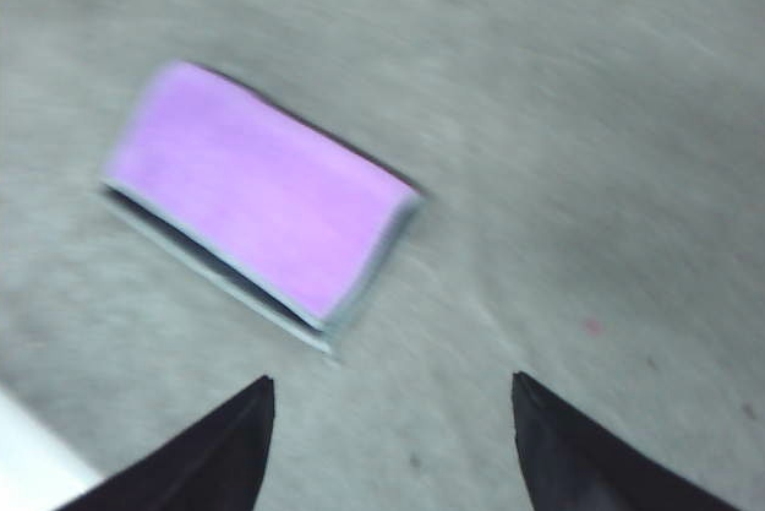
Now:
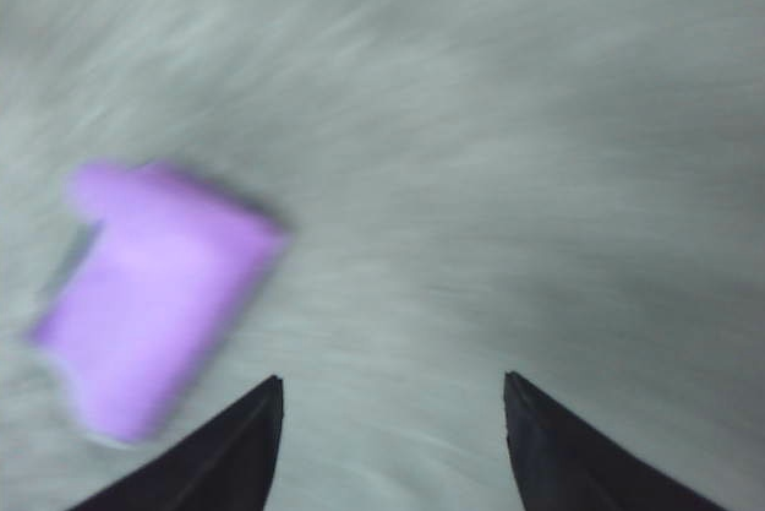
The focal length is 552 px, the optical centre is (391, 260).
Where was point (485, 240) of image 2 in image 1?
[446, 115]
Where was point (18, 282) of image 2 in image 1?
[72, 155]
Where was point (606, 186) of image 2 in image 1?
[528, 77]
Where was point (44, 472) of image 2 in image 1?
[111, 292]
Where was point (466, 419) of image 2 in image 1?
[431, 231]
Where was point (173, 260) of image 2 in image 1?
[213, 130]
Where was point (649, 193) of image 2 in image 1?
[555, 81]
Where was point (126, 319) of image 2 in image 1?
[175, 176]
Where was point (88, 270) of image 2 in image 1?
[141, 140]
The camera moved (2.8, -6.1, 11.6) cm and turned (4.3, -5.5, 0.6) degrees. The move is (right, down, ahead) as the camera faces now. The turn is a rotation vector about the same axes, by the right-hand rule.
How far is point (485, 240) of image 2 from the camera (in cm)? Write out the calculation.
Match in image 1: (446, 115)
Lens distortion: small
Corrected for the turn = (446, 115) rotated by (-4.3, 5.5, -0.6) degrees = (498, 156)
Parallax in y = 156 - 240 = -84 px
Pixels from centre = 156 - 260 = -104 px
Depth = (focal length * move down - pixels from centre * move ahead) / parallax = (552 * (-6.1) - (-104) * 11.6) / (-84) = (-3367.2 - (-1206.4)) / (-84) = -2160.8 / (-84) = 25.7 cm
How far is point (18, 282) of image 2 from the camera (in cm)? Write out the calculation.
Match in image 1: (72, 155)
Lens distortion: small
Corrected for the turn = (72, 155) rotated by (-4.3, 5.5, -0.6) degrees = (141, 204)
Parallax in x = 141 - 18 = 123 px
Pixels from centre = 141 - 391 = -250 px
Depth = (focal length * move right - pixels from centre * move ahead) / parallax = (552 * 2.8 - (-250) * 11.6) / 123 = (1545.6 - (-2900)) / 123 = 4445.6 / 123 = 36.1 cm
